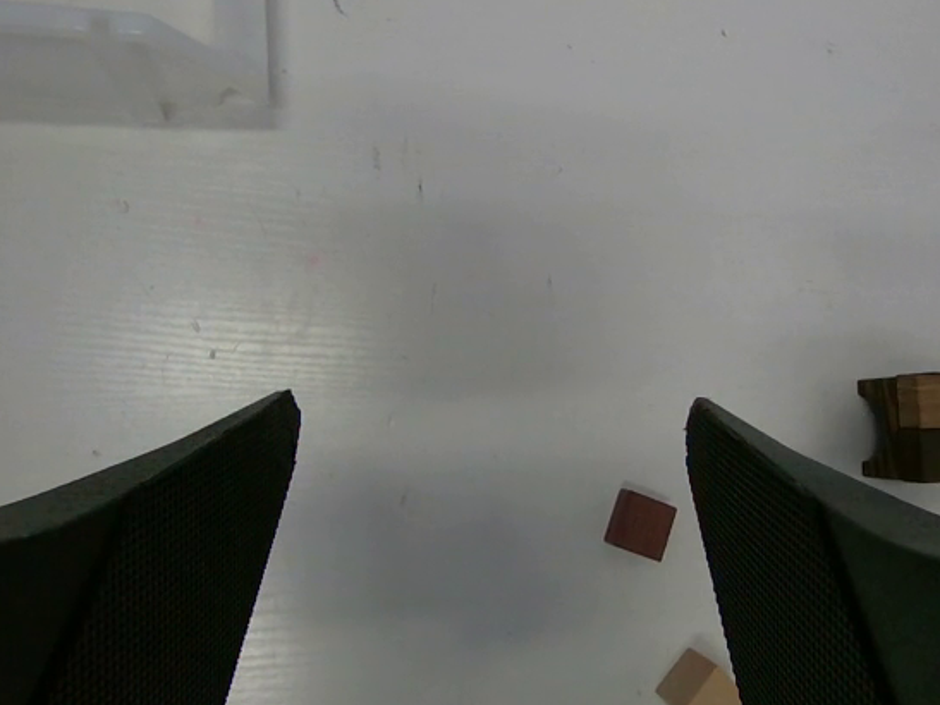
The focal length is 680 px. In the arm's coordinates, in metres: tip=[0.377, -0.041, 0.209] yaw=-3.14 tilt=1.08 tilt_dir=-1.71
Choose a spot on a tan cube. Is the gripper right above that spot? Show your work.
Tan cube: pixel (695, 690)
Spot straight below the gripper: (401, 430)
Offset right in the picture ≈ 0.149 m
Offset up in the picture ≈ -0.127 m
Picture right, in the arm's axes = (cos(yaw), sin(yaw)) = (cos(-3.14), sin(-3.14)) = (-1.000, -0.002)
Picture up, in the arm's axes = (-sin(yaw), cos(yaw)) = (0.002, -1.000)
Move = offset right * picture right + offset up * picture up = 0.149 * (-1.000, -0.002) + (-0.127) * (0.002, -1.000) = (-0.149, 0.127) m
New position = tip + move = (0.377, -0.041) + (-0.149, 0.127) = (0.228, 0.086) m
Length of the move = sqrt((-0.149)^2 + 0.127^2) = 0.196 m
Lined up (within 0.02 m)? 0.196 >= 0.02, so no
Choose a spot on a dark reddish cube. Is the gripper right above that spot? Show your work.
Dark reddish cube: pixel (641, 520)
Spot straight below the gripper: (401, 430)
Offset right in the picture ≈ 0.126 m
Offset up in the picture ≈ -0.044 m
Picture right, in the arm's axes = (cos(yaw), sin(yaw)) = (cos(-3.14), sin(-3.14)) = (-1.000, -0.002)
Picture up, in the arm's axes = (-sin(yaw), cos(yaw)) = (0.002, -1.000)
Move = offset right * picture right + offset up * picture up = 0.126 * (-1.000, -0.002) + (-0.044) * (0.002, -1.000) = (-0.126, 0.044) m
New position = tip + move = (0.377, -0.041) + (-0.126, 0.044) = (0.251, 0.003) m
Length of the move = sqrt((-0.126)^2 + 0.044^2) = 0.133 m
Lined up (within 0.02 m)? 0.133 >= 0.02, so no
